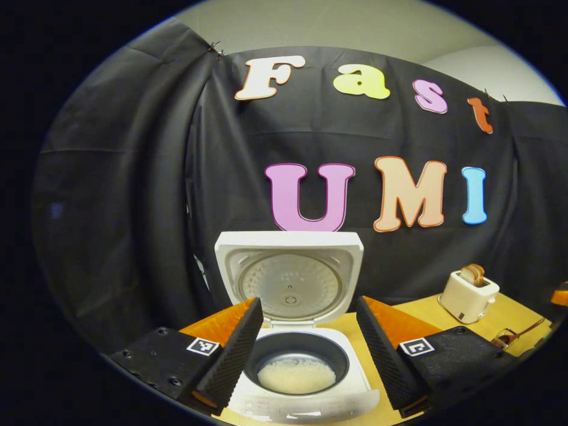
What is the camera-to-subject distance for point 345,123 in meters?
0.575

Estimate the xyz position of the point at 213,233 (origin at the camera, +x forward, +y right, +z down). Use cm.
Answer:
(61.9, -24.3, 7.8)

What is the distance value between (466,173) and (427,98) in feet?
1.339

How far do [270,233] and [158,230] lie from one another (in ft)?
1.394

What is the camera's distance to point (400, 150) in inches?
21.83

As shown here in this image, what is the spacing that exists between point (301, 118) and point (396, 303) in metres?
0.957

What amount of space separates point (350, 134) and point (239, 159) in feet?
1.313

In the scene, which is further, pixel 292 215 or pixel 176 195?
pixel 292 215

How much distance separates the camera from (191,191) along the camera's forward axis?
1.992ft

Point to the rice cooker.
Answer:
[300, 380]

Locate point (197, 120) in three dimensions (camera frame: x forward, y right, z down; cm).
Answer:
(57.3, -32.7, -37.4)

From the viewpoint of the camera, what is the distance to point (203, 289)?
0.639m

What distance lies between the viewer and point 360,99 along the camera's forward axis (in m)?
0.551

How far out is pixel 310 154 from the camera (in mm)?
617

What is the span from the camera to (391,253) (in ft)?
2.074

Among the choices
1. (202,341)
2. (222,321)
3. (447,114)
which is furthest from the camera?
(447,114)

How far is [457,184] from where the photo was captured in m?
0.537

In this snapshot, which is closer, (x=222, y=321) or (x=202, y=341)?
(x=202, y=341)
